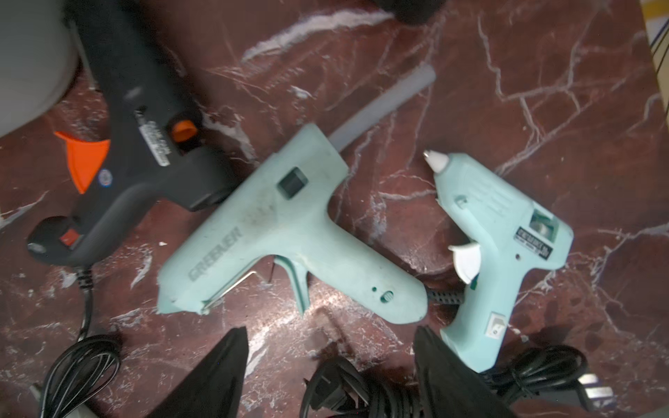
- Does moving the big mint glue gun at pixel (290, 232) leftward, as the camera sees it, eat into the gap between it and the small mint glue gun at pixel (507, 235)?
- no
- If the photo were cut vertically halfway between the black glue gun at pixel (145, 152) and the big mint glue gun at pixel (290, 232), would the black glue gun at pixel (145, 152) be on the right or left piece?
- left
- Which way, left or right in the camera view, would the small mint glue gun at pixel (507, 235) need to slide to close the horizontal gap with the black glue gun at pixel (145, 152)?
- left
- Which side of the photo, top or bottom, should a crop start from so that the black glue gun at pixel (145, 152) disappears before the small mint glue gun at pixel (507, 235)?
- top
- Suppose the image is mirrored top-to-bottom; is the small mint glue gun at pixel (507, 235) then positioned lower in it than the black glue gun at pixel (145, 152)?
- no
